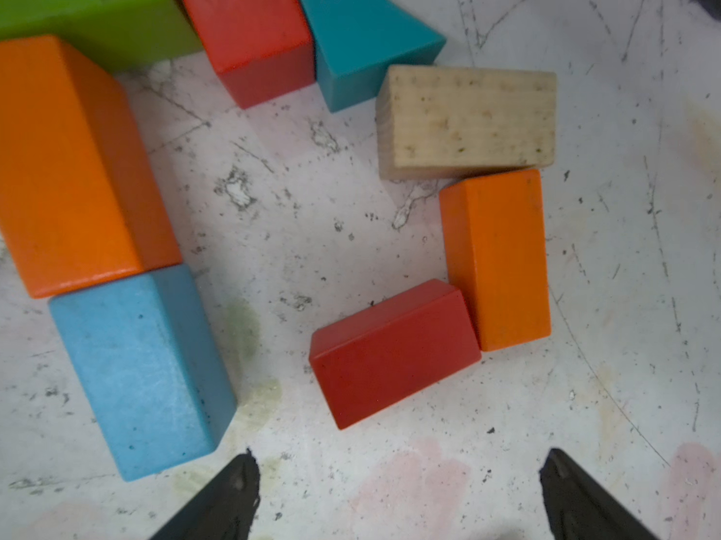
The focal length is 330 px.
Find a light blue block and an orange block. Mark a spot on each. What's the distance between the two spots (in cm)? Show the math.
Light blue block: pixel (132, 326), depth ≈ 9.7 cm
Orange block: pixel (38, 112), depth ≈ 8.5 cm
Gap across the image ≈ 5.5 cm
Depth gap = 9.7 − 8.5 = 1.2 cm
Total distance = √(gap across the image² + depth gap²) = √(5.5² + 1.2²) = 5.6 cm
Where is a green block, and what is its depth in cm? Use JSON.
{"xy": [126, 33], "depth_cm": 9.5}
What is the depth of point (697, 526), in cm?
20.5
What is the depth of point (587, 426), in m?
0.175
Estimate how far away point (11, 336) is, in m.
0.115
